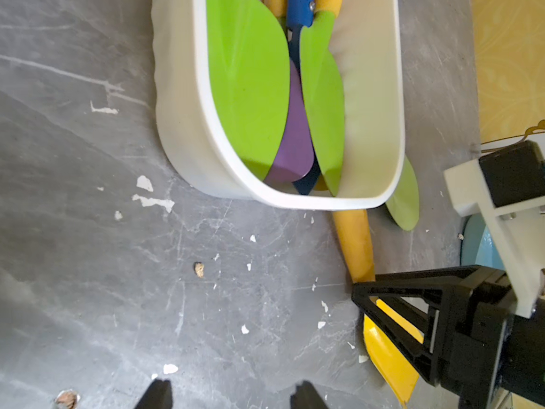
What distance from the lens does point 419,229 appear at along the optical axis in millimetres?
403

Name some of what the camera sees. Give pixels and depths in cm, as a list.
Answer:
- shovel (389, 362): 30.1 cm
- box (178, 117): 13.3 cm

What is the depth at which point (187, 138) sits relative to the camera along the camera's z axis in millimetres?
133

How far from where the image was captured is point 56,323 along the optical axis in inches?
4.88

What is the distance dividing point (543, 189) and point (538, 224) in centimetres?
2.5

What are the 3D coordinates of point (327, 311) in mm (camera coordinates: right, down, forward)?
(43, 82, 264)

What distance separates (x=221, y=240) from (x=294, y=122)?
0.078m

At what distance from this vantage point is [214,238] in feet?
0.621

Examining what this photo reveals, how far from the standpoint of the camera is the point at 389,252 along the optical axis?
1.134 ft

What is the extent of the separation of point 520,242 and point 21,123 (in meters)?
0.284

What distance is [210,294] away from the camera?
0.603ft

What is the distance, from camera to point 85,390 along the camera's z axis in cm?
13.0

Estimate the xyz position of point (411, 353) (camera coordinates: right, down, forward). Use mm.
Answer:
(97, 100, 238)

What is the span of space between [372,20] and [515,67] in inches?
20.64

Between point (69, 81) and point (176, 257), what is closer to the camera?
point (69, 81)

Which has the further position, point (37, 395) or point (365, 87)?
point (365, 87)

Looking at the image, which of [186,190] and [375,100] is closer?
[186,190]

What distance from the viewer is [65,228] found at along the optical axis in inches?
5.12
